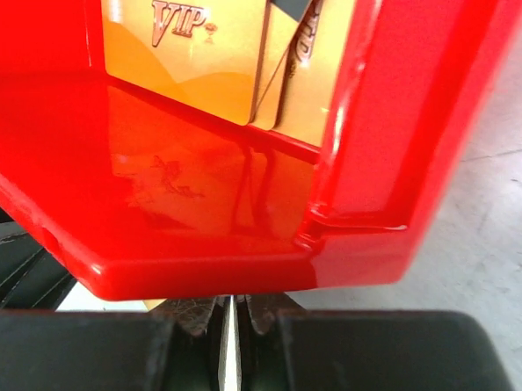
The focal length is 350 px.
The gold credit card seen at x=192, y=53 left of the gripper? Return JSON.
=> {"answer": true}
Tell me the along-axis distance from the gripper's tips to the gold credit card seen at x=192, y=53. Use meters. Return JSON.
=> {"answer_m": 0.034}
